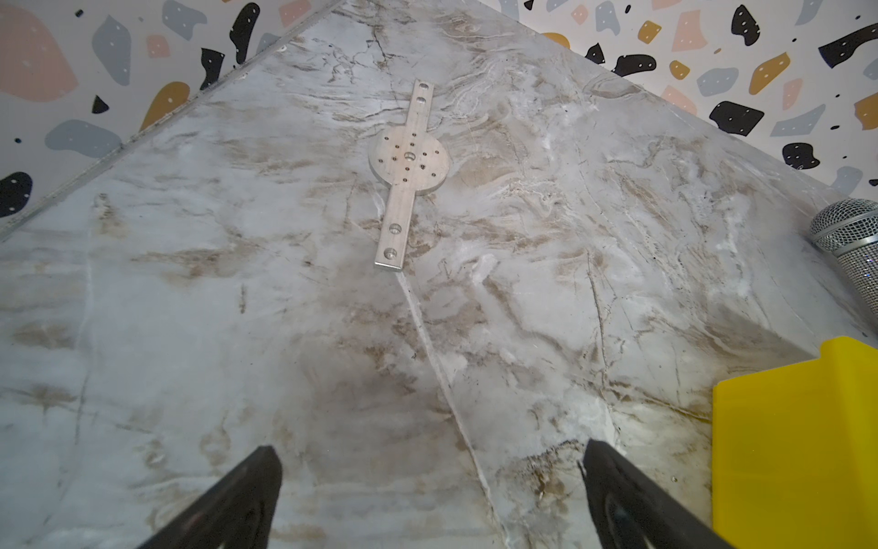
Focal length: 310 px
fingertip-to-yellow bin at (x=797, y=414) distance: 21.5 cm
